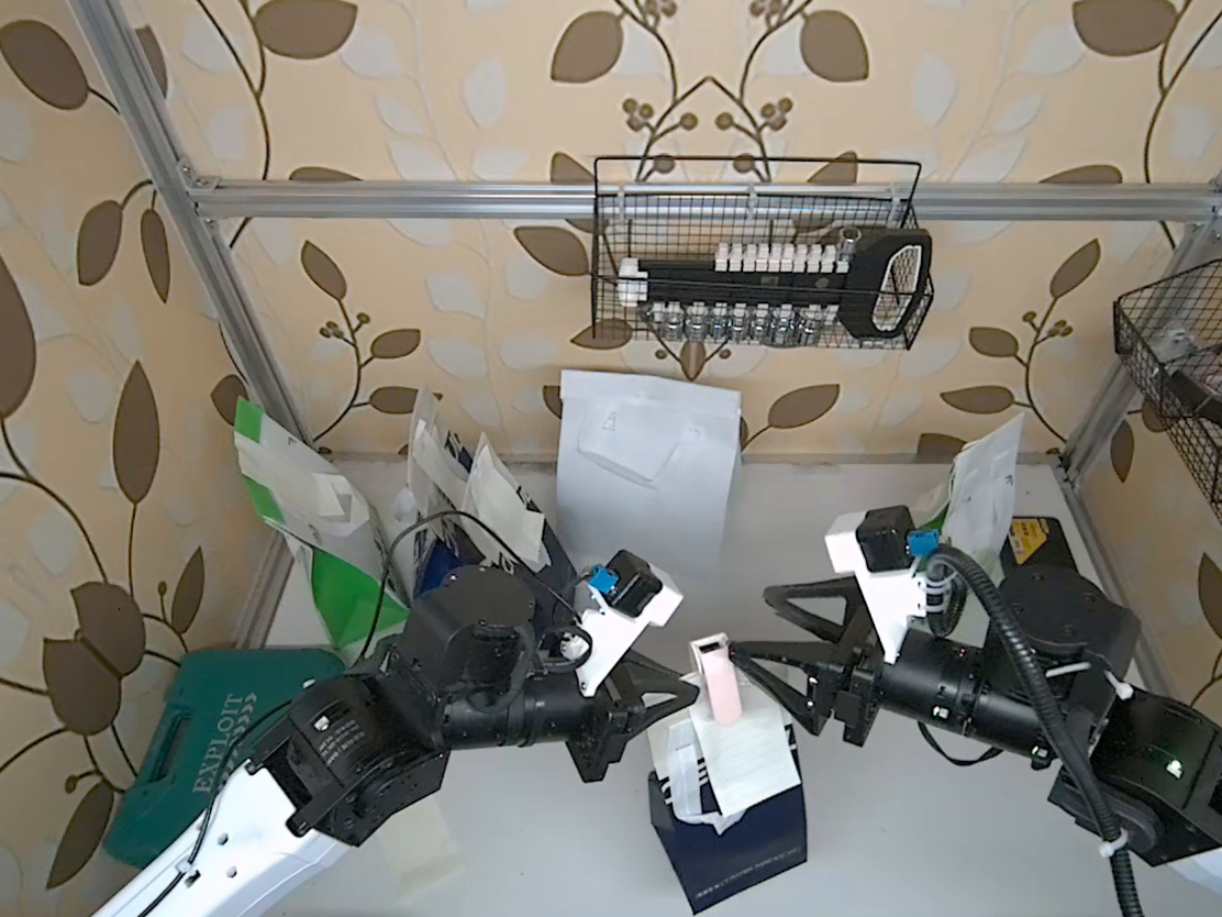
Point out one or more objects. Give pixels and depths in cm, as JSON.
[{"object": "blue white Cheerful bag", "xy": [439, 475], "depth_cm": 91.7}, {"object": "green tool case", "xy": [220, 699], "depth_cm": 92.4}, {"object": "black socket set holder", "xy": [869, 280], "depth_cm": 84.8}]
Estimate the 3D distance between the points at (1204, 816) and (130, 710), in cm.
95.9
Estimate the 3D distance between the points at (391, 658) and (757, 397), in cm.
81.7
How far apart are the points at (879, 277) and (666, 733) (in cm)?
53.6
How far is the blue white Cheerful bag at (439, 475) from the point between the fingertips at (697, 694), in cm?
45.4
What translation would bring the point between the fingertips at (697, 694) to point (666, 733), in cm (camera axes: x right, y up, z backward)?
-2.3, -3.2, -0.9
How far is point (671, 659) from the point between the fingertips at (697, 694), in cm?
4.1
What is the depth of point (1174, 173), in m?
0.922
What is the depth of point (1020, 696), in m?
0.447
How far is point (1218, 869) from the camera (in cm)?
42.4
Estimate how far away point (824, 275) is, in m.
0.849
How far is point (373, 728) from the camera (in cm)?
46.8
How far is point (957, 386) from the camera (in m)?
1.159
